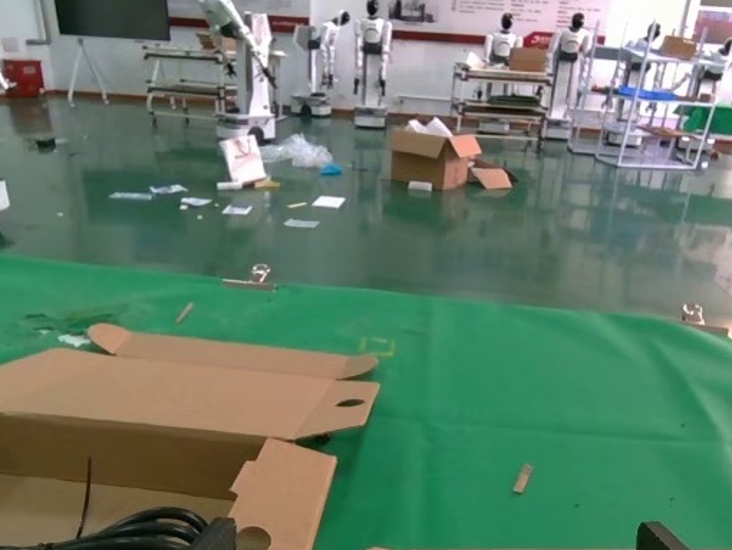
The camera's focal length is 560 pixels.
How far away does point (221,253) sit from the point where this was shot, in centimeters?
Roughly 291.2 cm from the viewpoint.
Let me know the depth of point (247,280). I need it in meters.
I'd estimate 0.785 m.
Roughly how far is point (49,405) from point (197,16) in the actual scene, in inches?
Straight line: 244.2 in.
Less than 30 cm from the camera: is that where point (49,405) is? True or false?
false
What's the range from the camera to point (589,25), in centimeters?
Point (589,25) sits about 529.2 cm away.
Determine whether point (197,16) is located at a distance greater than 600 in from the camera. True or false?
false
